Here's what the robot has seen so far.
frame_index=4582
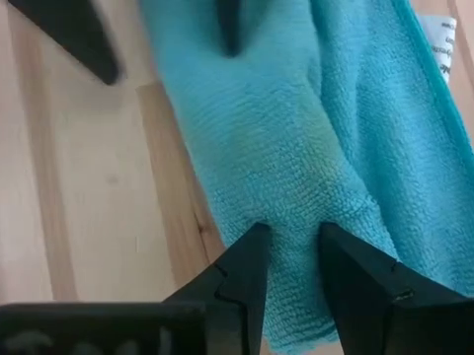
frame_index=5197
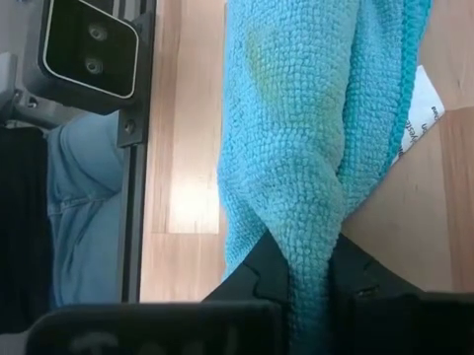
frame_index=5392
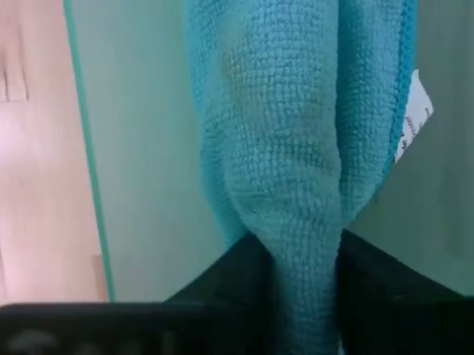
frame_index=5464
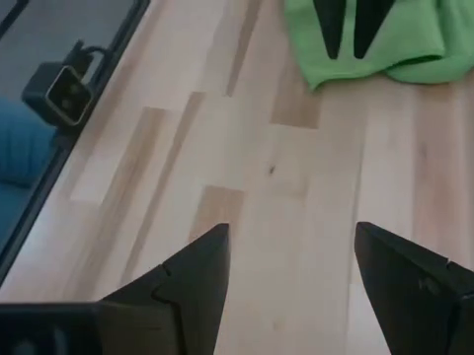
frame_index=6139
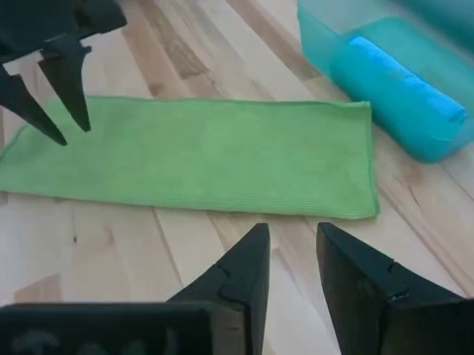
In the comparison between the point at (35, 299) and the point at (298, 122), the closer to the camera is the point at (35, 299).
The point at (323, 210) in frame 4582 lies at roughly 9.7 cm from the camera.
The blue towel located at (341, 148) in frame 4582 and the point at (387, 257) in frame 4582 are 4.0 cm apart.
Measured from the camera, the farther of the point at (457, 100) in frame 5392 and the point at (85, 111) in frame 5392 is the point at (85, 111) in frame 5392.
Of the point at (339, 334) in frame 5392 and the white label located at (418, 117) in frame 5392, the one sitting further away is the white label located at (418, 117) in frame 5392.
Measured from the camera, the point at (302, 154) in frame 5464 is 28.3 cm away.
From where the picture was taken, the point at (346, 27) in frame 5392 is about 8.5 cm away.
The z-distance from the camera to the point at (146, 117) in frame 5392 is 12.9 cm.
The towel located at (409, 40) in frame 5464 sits 29.7 cm from the camera.
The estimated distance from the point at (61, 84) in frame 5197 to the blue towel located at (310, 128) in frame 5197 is 15.2 cm.
